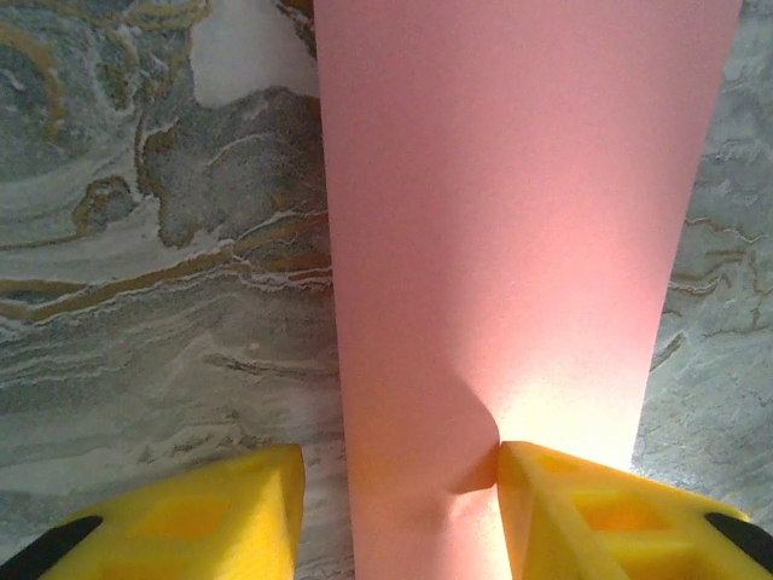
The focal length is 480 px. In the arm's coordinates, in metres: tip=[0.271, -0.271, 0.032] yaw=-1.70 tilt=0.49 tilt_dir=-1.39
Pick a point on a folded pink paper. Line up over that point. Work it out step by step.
Folded pink paper: at (507, 253)
Spot straight below the gripper: (397, 467)
Error right in the picture: about 0.020 m
Error up in the picture: about 0.042 m
Picture right, in the arm's axes = (cos(yaw), sin(yaw)) = (cos(-1.70), sin(-1.70)) = (-0.129, -0.992)
Picture up, in the arm's axes = (-sin(yaw), cos(yaw)) = (0.992, -0.129)
Move = error right * picture right + error up * picture up = 0.020 * (-0.129, -0.992) + 0.042 * (0.992, -0.129) = (0.039, -0.025) m
New position = tip + move = (0.271, -0.271) + (0.039, -0.025) = (0.310, -0.296) m
Length of the move = sqrt(0.039^2 + (-0.025)^2) = 0.046 m
Lined up to begin with (within 0.02 m)? 0.046 >= 0.02, so no
